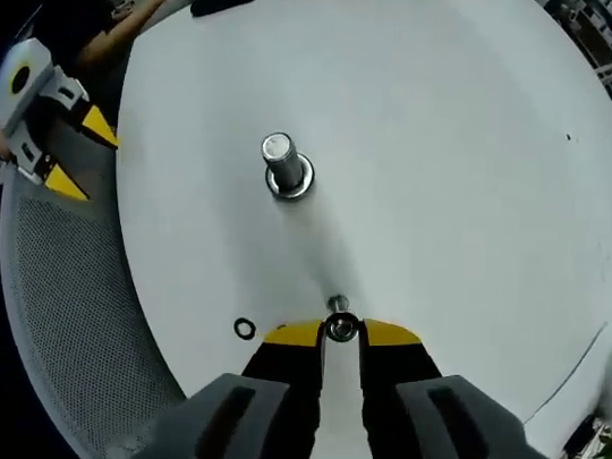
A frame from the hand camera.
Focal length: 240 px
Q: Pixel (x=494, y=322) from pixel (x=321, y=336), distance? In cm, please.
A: 19.0 cm
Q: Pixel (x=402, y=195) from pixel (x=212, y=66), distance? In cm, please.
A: 25.1 cm
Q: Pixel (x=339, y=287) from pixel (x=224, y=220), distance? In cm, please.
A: 10.7 cm
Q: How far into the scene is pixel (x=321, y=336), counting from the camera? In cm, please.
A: 9.2 cm
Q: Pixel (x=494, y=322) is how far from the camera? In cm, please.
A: 16.2 cm
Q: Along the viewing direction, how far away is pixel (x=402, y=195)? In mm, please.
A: 182 mm
